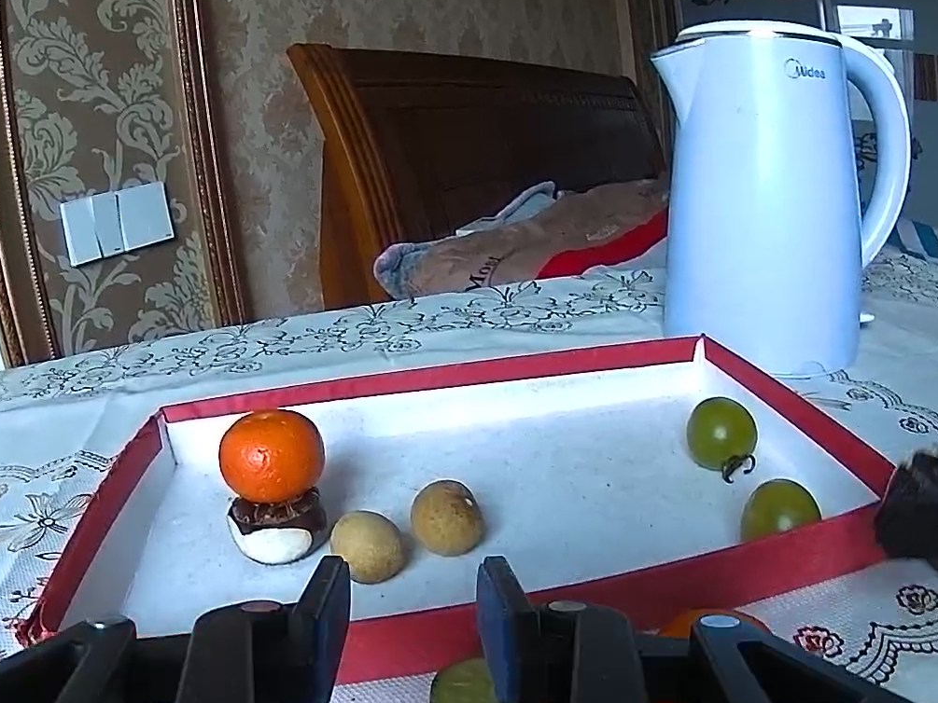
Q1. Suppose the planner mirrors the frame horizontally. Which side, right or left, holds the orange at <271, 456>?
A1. Right.

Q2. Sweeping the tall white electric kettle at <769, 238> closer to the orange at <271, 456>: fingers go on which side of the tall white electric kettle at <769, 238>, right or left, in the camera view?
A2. Right.

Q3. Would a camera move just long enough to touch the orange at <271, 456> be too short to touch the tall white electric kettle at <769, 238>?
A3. Yes.

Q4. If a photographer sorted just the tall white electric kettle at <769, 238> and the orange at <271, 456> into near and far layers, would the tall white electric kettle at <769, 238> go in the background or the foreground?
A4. The background.

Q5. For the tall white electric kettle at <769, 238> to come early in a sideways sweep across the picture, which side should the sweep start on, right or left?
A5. Right.

